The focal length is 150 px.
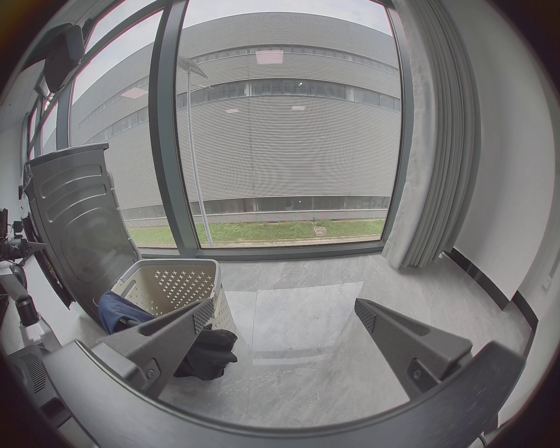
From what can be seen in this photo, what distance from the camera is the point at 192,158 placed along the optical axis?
0.79 m

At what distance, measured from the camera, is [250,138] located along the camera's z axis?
765 mm

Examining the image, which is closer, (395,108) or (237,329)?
(237,329)

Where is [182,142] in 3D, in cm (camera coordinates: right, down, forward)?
(-58.0, -48.2, 73.9)

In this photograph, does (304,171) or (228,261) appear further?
(228,261)

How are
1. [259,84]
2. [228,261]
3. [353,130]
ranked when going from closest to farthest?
[259,84] < [353,130] < [228,261]

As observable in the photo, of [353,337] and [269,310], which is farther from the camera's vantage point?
[269,310]

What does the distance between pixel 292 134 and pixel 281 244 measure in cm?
71.8

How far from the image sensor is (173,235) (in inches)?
32.30

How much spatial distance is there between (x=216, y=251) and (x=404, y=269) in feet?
4.35

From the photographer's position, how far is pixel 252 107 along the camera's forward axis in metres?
0.69

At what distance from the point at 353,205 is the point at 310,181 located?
352mm

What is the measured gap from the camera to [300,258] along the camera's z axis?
1.03 meters

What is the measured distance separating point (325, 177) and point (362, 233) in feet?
1.77

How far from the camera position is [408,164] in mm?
658

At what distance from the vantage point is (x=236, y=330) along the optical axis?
0.57 meters

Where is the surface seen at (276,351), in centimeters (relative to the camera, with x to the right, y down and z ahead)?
(-1.5, 50.1, 48.5)

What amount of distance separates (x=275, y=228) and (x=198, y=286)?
0.61m

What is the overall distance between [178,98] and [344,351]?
1508 millimetres

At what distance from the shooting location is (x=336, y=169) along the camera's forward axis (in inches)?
33.94

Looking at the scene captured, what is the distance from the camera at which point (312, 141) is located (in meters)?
0.79

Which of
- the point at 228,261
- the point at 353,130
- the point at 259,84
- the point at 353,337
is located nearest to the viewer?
the point at 353,337

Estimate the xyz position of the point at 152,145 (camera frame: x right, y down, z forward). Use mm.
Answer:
(-666, -411, 590)
